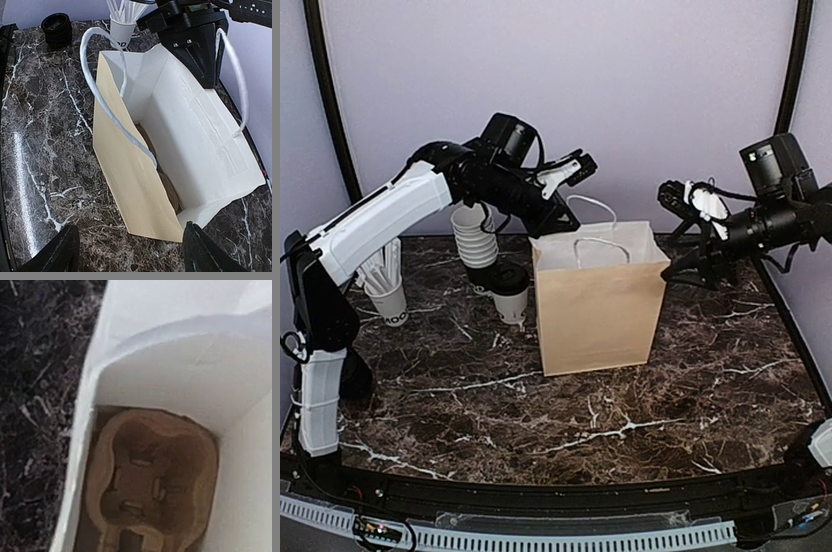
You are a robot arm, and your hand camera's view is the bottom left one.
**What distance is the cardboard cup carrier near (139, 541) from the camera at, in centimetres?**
31.4cm

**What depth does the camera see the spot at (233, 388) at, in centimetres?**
27.4cm

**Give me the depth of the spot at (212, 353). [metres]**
0.244m

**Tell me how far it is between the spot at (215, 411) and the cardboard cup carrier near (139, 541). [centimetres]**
10.7cm

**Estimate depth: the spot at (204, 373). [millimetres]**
267mm

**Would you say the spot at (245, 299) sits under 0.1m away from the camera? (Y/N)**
N

